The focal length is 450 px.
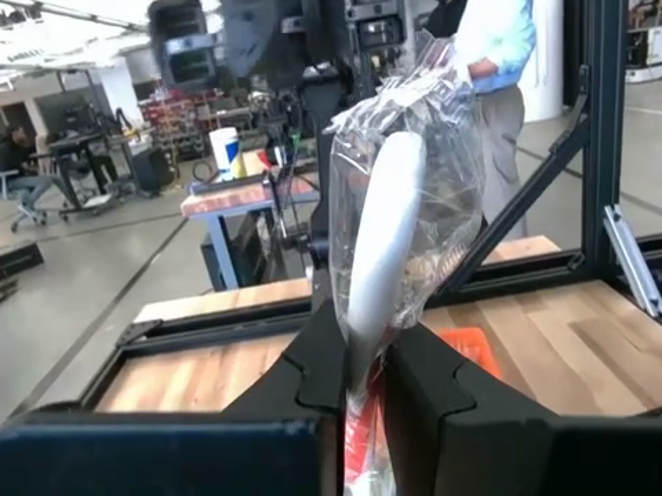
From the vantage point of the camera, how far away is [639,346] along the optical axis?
0.520 m

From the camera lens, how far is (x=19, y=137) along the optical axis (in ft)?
13.965

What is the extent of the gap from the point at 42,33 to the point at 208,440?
5.277 m

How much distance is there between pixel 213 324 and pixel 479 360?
0.434 metres

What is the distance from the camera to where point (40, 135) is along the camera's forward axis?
4.373 meters

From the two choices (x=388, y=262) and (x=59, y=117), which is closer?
(x=388, y=262)

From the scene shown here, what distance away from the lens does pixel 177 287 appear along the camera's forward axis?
10.066ft

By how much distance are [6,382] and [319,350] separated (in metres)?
2.947

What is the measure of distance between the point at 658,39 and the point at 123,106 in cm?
574.9

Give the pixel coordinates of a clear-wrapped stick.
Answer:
(378, 236)

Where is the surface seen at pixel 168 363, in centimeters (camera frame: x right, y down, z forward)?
(-24.8, 17.6, 67.3)

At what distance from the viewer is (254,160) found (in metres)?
1.871

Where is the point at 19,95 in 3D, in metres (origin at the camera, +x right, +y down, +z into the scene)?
(-3.010, -1.475, 4.205)

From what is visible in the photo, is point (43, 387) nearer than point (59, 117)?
Yes

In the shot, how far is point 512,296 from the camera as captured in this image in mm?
666

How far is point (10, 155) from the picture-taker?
4.259 m

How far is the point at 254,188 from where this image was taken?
175.3cm

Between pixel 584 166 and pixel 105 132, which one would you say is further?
pixel 105 132
